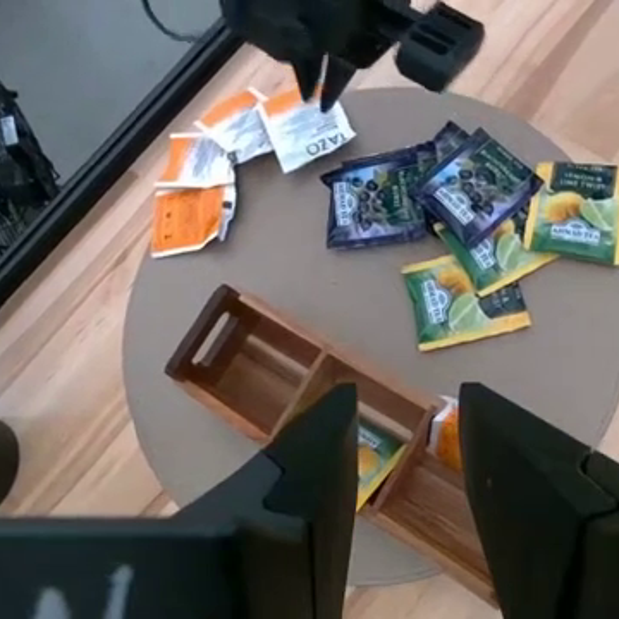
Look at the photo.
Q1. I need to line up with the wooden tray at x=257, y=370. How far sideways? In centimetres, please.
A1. left by 8.6

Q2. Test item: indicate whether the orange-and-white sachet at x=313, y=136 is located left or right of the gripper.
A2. left

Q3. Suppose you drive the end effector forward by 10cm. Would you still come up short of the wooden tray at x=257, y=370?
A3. yes

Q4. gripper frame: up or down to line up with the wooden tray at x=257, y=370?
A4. down

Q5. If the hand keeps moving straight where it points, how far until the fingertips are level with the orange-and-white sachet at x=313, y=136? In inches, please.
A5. 14.8

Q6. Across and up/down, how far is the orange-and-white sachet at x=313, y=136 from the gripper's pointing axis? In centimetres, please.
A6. left by 4.9 / up by 3.7

